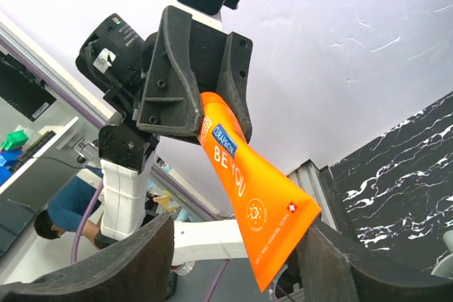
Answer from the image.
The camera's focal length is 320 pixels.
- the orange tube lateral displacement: 23 mm to the right.
